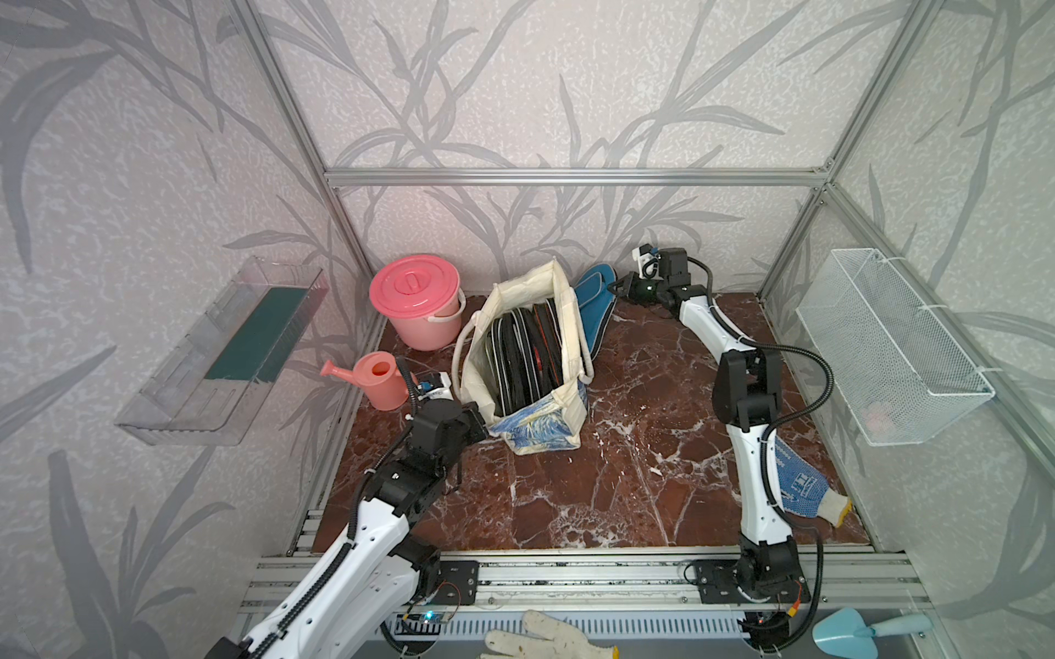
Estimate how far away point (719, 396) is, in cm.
67.7
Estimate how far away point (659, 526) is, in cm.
81.7
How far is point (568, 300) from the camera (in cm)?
85.3
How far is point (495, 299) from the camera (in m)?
0.877
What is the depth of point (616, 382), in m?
1.037
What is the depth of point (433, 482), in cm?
57.3
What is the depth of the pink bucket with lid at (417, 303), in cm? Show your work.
Actual span ≈ 24.6 cm
Endpoints: (417, 256), (417, 350)
Apparent span = 350 − 256 = 94 px
Focal length ≈ 400 px
Depth = focal length × actual span ÷ apparent span = 400 × 24.6 ÷ 94 = 104.7 cm
